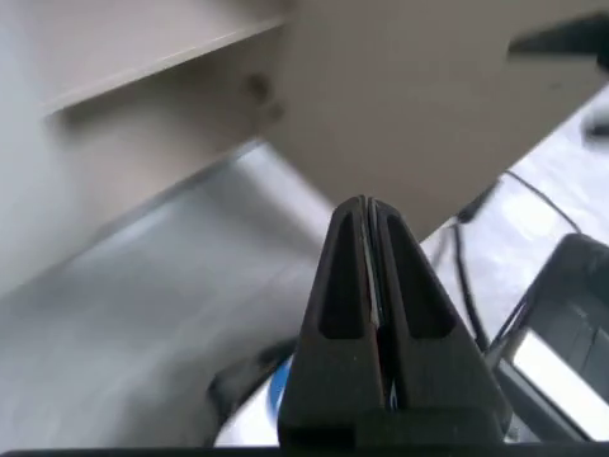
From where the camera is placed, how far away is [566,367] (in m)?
0.422

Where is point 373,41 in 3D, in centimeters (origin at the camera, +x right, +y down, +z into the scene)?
(10.3, -27.6, 60.0)

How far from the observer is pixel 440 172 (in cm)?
67.3

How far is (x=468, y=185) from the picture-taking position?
652 millimetres

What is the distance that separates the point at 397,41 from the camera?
1.893 feet

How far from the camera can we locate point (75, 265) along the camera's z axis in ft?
2.518

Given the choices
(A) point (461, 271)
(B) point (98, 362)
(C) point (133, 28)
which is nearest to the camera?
(C) point (133, 28)

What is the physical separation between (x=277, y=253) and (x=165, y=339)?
292 mm

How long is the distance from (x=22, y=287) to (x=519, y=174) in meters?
1.326

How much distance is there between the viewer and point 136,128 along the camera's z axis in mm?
810

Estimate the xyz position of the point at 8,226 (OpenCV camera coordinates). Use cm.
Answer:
(-37.9, -0.2, 55.3)

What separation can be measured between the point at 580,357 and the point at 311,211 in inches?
26.53

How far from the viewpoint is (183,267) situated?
0.841 m

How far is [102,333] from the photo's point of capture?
0.740 m

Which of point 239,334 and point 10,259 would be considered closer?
point 10,259

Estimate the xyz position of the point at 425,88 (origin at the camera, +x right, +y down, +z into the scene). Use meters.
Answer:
(0.181, -0.208, 0.597)

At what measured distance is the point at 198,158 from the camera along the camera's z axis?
0.832 meters

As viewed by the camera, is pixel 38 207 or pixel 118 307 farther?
pixel 118 307

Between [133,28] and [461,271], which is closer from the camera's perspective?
[133,28]

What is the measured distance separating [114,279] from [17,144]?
37.5cm

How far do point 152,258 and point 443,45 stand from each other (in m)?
0.638

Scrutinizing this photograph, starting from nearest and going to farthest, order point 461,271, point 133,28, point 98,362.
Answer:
point 133,28
point 98,362
point 461,271

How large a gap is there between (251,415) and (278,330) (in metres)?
0.342
